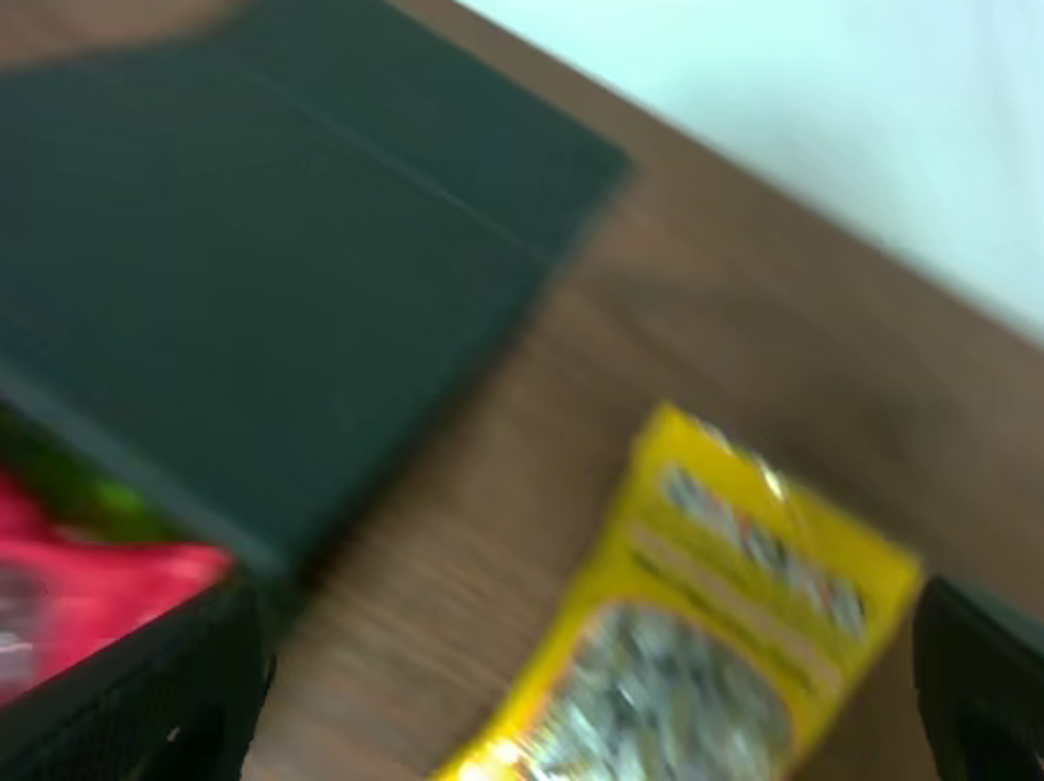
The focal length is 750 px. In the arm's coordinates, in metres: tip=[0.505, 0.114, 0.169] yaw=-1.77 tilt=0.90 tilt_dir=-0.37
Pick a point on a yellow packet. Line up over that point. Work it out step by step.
Yellow packet: at (740, 595)
Spot straight below the gripper: (472, 694)
Offset right in the picture ≈ 0.087 m
Offset up in the picture ≈ 0.032 m
Picture right, in the arm's axes = (cos(yaw), sin(yaw)) = (cos(-1.77), sin(-1.77)) = (-0.198, -0.980)
Picture up, in the arm's axes = (-sin(yaw), cos(yaw)) = (0.980, -0.198)
Move = offset right * picture right + offset up * picture up = 0.087 * (-0.198, -0.980) + 0.032 * (0.980, -0.198) = (0.014, -0.092) m
Target = tip + move = (0.505, 0.114) + (0.014, -0.092) = (0.519, 0.022) m
Distance to move = sqrt(0.014^2 + (-0.092)^2) = 0.093 m
Lined up to begin with (within 0.02 m)? 0.093 >= 0.02, so no
